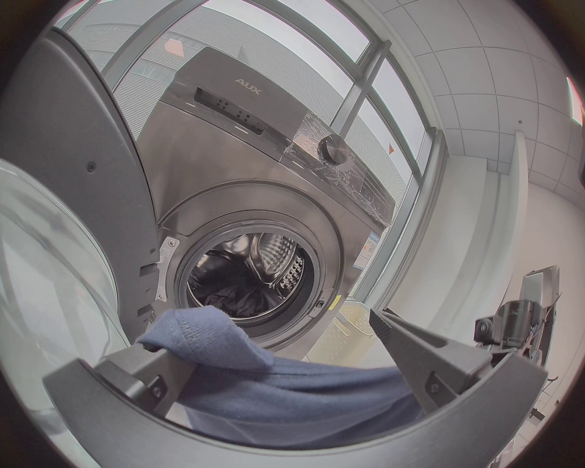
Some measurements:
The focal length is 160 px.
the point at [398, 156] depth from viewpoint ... 156.4 centimeters
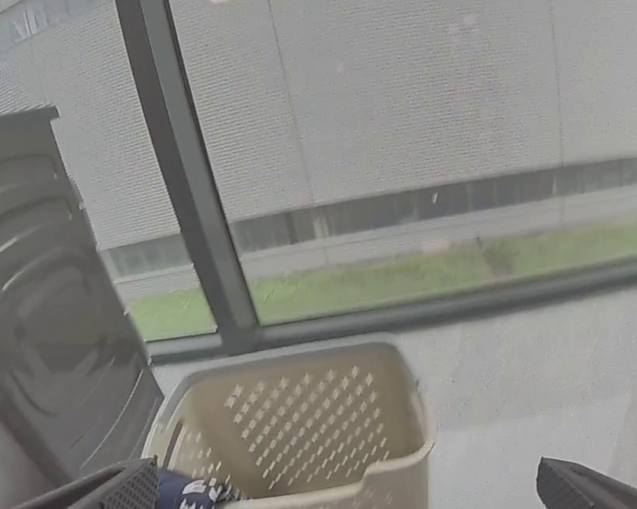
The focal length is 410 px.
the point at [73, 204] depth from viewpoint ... 73.6 centimeters
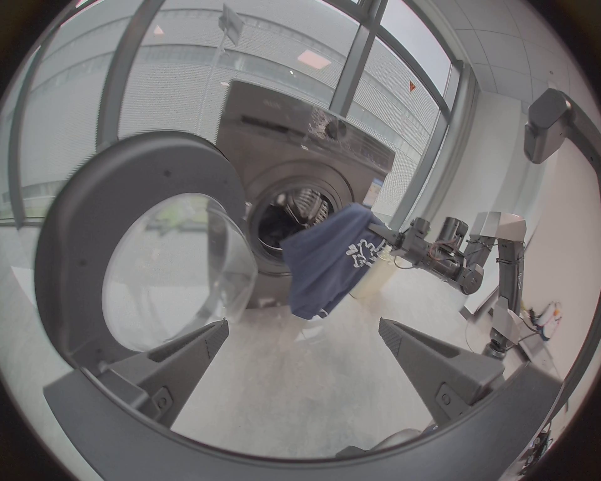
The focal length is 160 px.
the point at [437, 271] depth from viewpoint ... 27.7 centimeters
